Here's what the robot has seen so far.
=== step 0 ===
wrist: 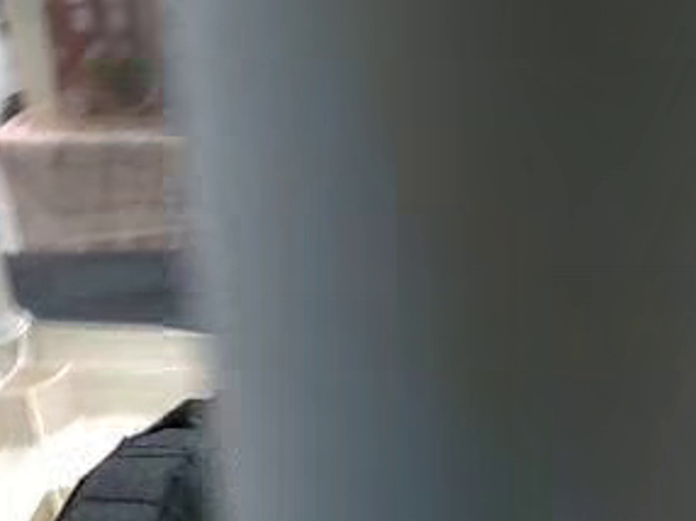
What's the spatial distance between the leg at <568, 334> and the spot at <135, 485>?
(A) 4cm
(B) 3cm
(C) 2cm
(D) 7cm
(A)

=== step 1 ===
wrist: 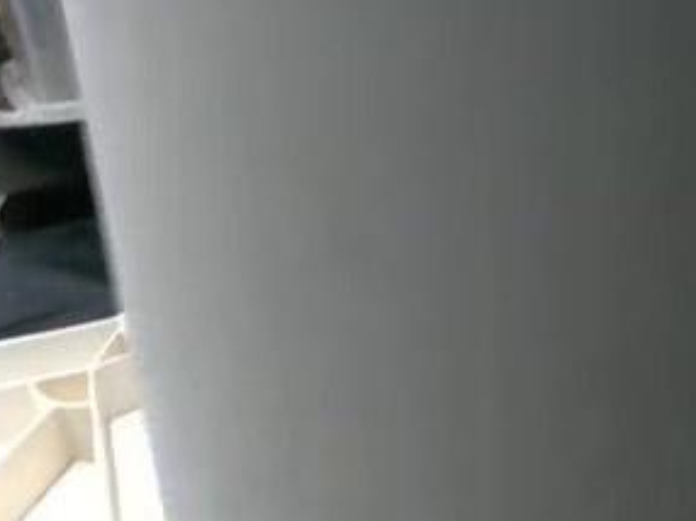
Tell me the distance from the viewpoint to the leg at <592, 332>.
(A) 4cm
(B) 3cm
(A)

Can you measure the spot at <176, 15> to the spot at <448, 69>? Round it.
1cm.

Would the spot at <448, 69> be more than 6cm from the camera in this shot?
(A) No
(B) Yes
(A)

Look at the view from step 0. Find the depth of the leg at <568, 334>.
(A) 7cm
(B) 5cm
(B)

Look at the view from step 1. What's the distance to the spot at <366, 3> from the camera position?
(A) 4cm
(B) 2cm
(A)

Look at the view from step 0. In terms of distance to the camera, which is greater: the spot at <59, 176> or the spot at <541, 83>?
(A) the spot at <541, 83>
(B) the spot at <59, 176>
(B)

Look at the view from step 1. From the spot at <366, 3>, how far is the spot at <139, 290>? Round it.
2cm.

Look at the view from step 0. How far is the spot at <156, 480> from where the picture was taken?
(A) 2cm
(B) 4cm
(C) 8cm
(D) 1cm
(C)

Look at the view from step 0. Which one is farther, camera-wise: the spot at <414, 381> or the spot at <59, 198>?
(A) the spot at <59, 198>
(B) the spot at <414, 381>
(A)

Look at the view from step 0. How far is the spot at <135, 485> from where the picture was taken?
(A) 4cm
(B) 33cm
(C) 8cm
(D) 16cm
(C)

